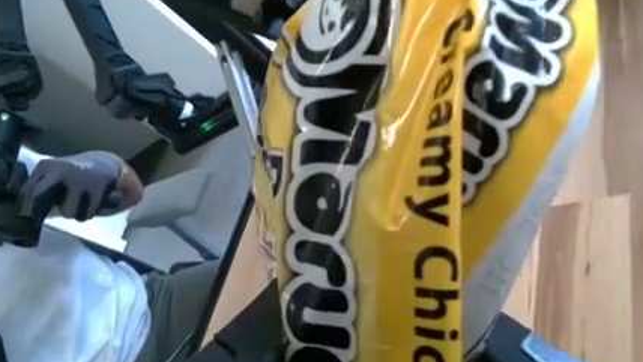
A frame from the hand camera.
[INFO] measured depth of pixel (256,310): 84 millimetres
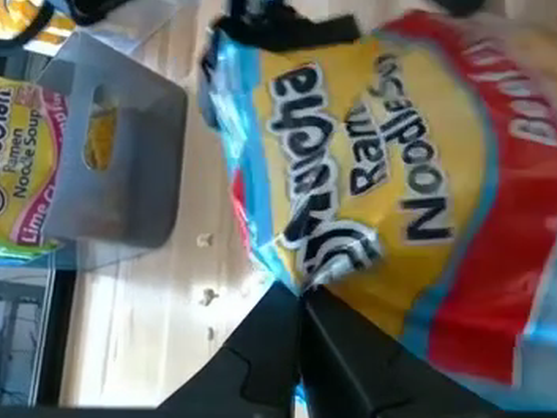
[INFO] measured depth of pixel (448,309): 98 millimetres
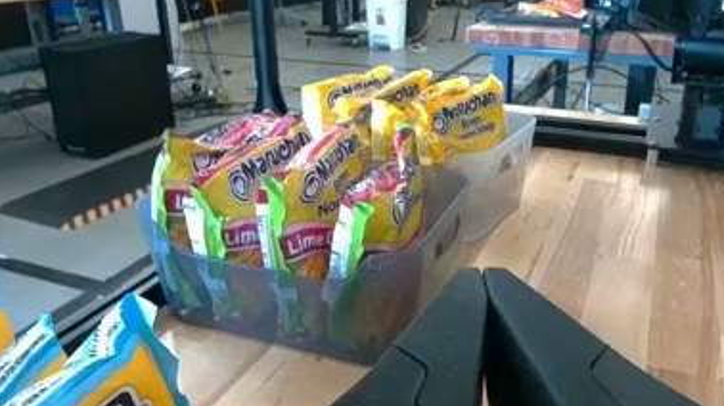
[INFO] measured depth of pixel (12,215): 2791 millimetres
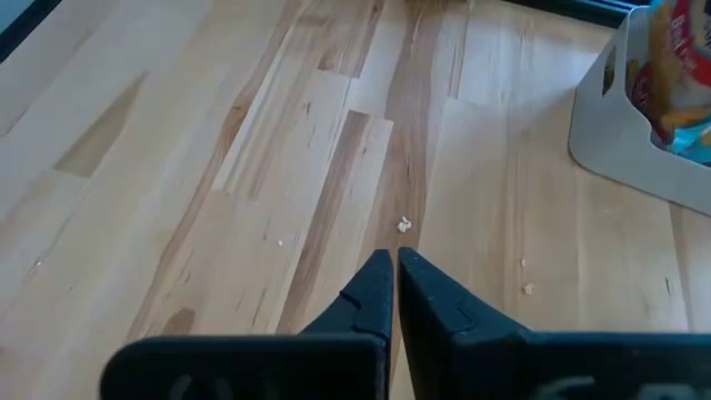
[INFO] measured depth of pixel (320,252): 281 millimetres
